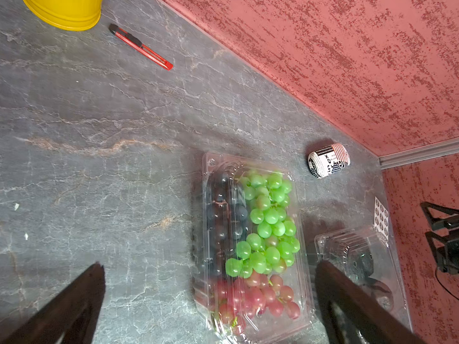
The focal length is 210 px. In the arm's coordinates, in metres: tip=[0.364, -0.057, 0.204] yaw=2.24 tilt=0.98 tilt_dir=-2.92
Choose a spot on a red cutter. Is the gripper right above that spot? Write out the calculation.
Red cutter: at (124, 36)
Where the gripper would land: (119, 255)
Error right in the picture ≈ -0.036 m (measured parallel to the ground, though from here the point appears right of the landing spot)
Error up in the picture ≈ 0.283 m
Picture right, in the arm's axes = (cos(yaw), sin(yaw)) = (cos(2.24), sin(2.24)) = (-0.620, 0.784)
Picture up, in the arm's axes = (-sin(yaw), cos(yaw)) = (-0.784, -0.620)
Move = error right · picture right + error up · picture up = -0.036 · (-0.620, 0.784) + 0.283 · (-0.784, -0.620) = (-0.200, -0.204) m
Goal = tip + move = (0.364, -0.057) + (-0.200, -0.204) = (0.164, -0.261) m
Distance to move = √((-0.200)² + (-0.204)²) = 0.286 m
Lined up (within 0.02 m)? 0.286 ≥ 0.02, so no
